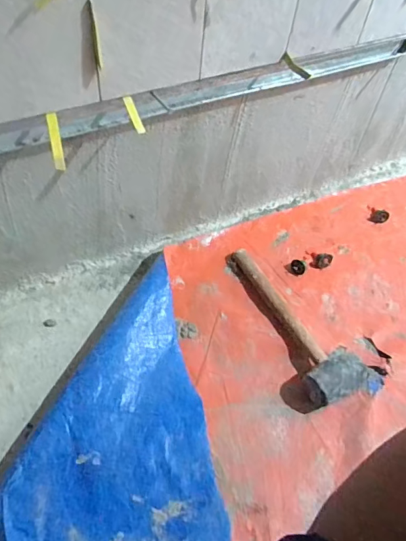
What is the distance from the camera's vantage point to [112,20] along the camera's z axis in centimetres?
49.6

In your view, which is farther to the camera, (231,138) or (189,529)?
(231,138)

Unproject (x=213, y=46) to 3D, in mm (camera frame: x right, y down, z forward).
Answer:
(14, -311, 589)

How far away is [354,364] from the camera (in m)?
0.755

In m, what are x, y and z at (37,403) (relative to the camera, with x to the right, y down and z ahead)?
(-0.273, 0.218, 0.730)

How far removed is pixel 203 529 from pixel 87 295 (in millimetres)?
437

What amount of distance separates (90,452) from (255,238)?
539mm

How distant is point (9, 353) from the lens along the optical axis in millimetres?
773

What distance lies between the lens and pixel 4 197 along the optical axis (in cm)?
65.0

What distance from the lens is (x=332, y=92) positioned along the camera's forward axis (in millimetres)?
821

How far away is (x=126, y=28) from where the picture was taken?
1.689 feet

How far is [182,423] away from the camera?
0.727 m

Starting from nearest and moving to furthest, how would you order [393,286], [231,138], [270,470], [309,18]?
[309,18] → [270,470] → [231,138] → [393,286]

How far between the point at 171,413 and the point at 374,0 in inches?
28.97

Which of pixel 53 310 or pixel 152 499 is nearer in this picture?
pixel 152 499

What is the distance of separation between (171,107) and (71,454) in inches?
21.33

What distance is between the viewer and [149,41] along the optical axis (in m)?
0.543

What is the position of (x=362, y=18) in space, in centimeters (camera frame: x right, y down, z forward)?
(25.5, -40.5, 68.2)

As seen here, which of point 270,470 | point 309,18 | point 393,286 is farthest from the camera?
point 393,286

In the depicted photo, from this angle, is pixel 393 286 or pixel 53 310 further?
pixel 393 286

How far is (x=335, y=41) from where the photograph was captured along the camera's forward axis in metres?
0.698

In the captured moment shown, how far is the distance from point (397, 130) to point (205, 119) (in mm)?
568

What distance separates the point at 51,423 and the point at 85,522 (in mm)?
144
